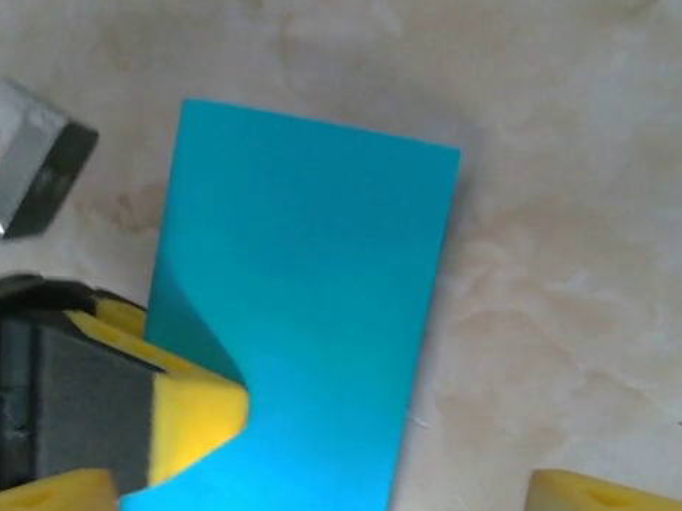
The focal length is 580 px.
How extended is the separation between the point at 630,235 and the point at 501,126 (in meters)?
0.056

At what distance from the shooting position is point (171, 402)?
164mm

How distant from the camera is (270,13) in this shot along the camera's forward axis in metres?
0.253

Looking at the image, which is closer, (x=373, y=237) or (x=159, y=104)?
(x=373, y=237)

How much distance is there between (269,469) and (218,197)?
9.3 centimetres

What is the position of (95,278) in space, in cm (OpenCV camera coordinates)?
(-12.9, 1.2, 29.6)

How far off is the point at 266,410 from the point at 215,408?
0.069 feet

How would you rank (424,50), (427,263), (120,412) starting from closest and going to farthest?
1. (120,412)
2. (427,263)
3. (424,50)

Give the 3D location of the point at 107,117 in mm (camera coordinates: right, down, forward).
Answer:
(-123, -73, 300)

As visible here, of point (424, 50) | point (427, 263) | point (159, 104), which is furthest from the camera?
point (159, 104)

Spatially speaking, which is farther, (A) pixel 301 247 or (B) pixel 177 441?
(A) pixel 301 247

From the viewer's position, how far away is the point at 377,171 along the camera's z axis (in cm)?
18.6

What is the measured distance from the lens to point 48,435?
0.158 meters

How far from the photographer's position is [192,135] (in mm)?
187

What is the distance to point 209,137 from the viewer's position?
0.612 feet

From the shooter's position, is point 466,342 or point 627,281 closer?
point 627,281

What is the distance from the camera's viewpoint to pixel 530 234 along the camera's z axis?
7.63 inches

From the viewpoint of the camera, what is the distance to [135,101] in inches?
11.45

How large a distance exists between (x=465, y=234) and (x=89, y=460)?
14.1cm

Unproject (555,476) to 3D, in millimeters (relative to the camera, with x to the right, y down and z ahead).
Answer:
(32, 33, 85)

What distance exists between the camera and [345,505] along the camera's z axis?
0.635ft

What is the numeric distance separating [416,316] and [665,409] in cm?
7.8

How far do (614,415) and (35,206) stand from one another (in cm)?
19.1
